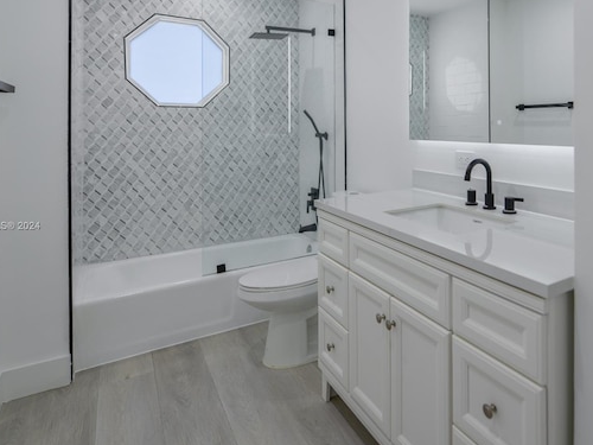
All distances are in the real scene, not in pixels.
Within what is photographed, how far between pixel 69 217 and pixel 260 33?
5.88 feet

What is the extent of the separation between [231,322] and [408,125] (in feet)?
5.22

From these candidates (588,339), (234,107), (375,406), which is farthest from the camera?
(234,107)

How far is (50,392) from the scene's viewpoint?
1.96 metres

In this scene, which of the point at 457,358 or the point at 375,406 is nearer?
the point at 457,358

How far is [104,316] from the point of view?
2235mm

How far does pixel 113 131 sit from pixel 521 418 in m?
2.83

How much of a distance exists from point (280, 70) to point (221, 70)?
41 cm

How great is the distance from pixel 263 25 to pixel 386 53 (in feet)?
3.26

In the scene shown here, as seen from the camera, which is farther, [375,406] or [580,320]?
[375,406]

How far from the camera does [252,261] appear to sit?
2.82m

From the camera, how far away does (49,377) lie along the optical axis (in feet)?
6.46

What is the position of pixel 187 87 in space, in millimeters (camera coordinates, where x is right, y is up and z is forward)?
(-835, 1036, 3201)

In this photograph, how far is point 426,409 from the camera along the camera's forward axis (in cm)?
127

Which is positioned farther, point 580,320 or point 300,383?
point 300,383

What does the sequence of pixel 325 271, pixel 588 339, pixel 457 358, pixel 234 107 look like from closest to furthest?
1. pixel 588 339
2. pixel 457 358
3. pixel 325 271
4. pixel 234 107

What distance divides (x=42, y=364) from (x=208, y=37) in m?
2.22

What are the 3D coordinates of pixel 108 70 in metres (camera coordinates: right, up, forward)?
(-1.30, 1.05, 2.85)

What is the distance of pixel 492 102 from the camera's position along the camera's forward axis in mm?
1839

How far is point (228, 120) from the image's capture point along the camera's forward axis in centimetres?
277

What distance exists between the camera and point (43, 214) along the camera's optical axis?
6.25 ft

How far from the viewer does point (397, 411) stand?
1.40 m

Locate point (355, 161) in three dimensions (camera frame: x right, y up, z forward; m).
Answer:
(0.40, 0.41, 2.92)
